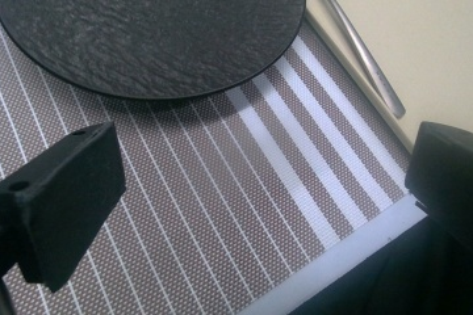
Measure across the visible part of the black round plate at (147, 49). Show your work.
Actual size ≈ 15.7 cm
Edges: (22, 49), (284, 49)
Apparent size = 284 - 22 = 262 px
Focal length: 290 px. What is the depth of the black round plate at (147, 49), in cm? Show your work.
Distance = focal length * actual size / apparent size = 290 * 15.7 / 262 = 17.4 cm
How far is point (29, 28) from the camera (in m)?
0.172
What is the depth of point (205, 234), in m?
0.161
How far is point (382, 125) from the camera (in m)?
0.204
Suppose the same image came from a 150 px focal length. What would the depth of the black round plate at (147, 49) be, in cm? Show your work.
Distance = focal length * actual size / apparent size = 150 * 15.7 / 262 = 9.0 cm
